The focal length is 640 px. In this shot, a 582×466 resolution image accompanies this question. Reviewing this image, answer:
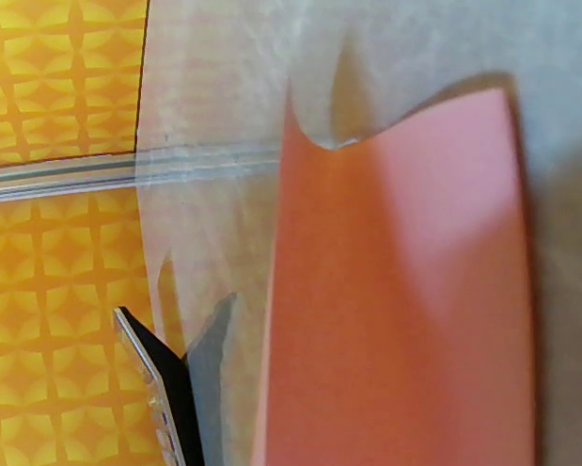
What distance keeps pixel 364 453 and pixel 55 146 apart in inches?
27.85

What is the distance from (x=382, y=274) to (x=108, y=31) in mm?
521

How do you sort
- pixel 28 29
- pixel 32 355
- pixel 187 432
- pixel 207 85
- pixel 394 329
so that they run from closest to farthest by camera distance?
pixel 394 329 → pixel 207 85 → pixel 187 432 → pixel 28 29 → pixel 32 355

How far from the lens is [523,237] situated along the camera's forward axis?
8.0cm

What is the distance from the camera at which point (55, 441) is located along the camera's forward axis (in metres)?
0.675

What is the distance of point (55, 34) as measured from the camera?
0.533 metres

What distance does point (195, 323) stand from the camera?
0.377m

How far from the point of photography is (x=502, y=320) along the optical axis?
8.3 centimetres

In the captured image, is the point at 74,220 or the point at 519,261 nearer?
the point at 519,261

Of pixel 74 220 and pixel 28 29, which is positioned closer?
pixel 28 29

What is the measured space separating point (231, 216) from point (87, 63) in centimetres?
41.3

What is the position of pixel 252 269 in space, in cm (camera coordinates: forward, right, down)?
(22.8, -1.4, 1.3)

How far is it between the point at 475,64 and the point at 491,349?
41mm

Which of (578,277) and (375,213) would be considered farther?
(375,213)

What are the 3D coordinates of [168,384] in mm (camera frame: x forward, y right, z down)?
(429, -85, 106)

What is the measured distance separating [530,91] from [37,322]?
736mm

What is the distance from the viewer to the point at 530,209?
79 mm

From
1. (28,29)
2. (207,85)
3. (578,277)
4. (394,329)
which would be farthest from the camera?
(28,29)

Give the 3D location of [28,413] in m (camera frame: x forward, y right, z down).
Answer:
(0.678, -0.309, 0.212)

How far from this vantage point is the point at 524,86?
3.02 inches

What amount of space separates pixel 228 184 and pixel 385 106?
14.2cm

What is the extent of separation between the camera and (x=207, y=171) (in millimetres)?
293

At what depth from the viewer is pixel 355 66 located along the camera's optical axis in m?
0.127
